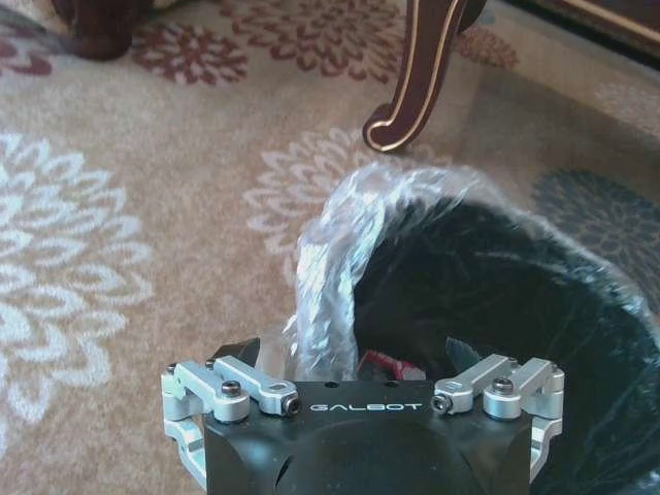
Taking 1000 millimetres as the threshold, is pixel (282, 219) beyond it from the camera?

No.

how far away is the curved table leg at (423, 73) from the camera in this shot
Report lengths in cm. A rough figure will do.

Somewhere near 62 centimetres.

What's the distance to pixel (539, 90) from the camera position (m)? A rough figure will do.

Close to 1.11 metres.

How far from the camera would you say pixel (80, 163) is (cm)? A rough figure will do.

The depth is 55 centimetres.

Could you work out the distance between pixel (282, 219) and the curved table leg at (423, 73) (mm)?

315 millimetres

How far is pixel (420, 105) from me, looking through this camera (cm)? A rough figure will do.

Looks like 66 centimetres.

